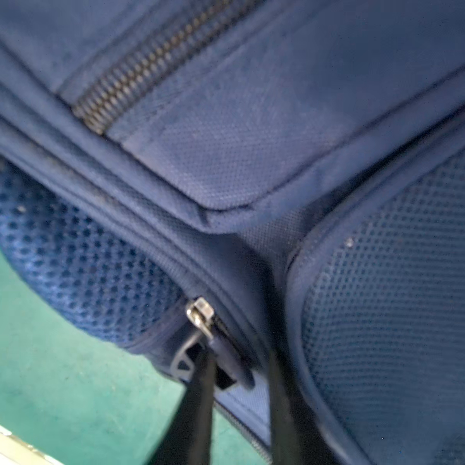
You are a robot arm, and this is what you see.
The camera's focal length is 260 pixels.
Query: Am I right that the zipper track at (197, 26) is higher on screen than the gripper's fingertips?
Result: yes
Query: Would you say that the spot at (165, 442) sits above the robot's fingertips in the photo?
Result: no
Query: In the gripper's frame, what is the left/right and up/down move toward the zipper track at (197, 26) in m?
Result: 0.007 left and 0.098 up
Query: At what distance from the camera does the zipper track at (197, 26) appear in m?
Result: 0.053
